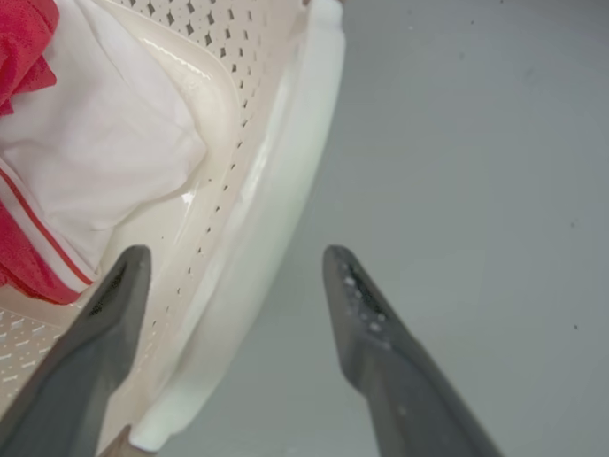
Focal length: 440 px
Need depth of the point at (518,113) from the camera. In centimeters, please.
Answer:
29.6
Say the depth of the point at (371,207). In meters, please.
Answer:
0.281
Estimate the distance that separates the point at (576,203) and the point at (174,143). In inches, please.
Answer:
9.8
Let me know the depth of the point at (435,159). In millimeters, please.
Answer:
288
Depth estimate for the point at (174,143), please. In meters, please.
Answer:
0.258
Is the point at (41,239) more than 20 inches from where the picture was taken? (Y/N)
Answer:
N
